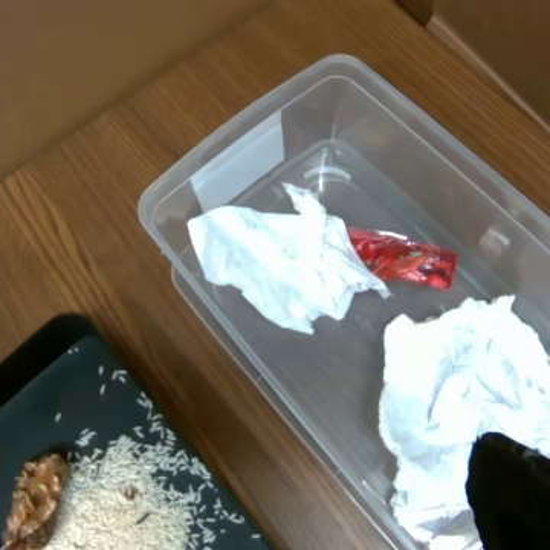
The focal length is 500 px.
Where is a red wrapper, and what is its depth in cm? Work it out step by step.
Position in the image: (401, 258)
Opposite edges: (357, 250), (454, 269)
Span in the image = √((454 − 357)² + (269 − 250)²) = 99 px
Actual span ≈ 7.2 cm
Distance = focal length × actual span / span in the image = 500 × 7.2 / 99 = 36.4 cm
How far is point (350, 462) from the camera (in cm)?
35.2
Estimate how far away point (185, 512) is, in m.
0.351
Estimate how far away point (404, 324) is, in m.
0.356
